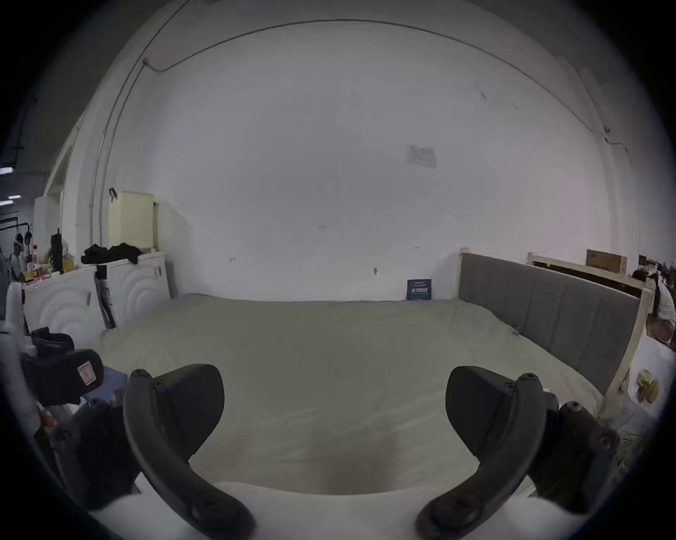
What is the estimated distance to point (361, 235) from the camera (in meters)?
1.23

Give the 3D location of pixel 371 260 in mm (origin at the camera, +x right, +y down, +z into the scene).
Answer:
(215, -65, 1256)

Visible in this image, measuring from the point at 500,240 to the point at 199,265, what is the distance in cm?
231.9

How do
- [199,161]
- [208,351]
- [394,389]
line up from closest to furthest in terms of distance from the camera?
[394,389]
[208,351]
[199,161]

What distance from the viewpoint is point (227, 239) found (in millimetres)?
1252

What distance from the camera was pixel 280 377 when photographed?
51.9cm

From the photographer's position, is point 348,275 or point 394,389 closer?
point 394,389

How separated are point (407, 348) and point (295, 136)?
1.38 metres

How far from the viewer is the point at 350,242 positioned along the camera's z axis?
4.072 feet

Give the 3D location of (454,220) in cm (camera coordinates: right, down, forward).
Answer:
(79.7, -34.0, 120.0)

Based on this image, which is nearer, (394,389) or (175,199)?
(394,389)

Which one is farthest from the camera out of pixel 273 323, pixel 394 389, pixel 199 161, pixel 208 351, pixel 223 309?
pixel 199 161

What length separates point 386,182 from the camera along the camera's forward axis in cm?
117.5

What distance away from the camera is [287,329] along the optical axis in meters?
0.83

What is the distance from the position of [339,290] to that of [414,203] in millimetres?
757

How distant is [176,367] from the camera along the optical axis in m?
0.47

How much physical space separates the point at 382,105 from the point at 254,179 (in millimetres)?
1041

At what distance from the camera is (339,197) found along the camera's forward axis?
1197mm

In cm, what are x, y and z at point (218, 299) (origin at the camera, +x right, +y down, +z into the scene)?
(-80.8, 19.5, 119.0)

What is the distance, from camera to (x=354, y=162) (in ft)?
3.80

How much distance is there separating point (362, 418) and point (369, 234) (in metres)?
1.03

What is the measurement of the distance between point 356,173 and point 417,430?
1285 mm

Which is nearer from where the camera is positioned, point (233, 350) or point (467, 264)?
point (233, 350)
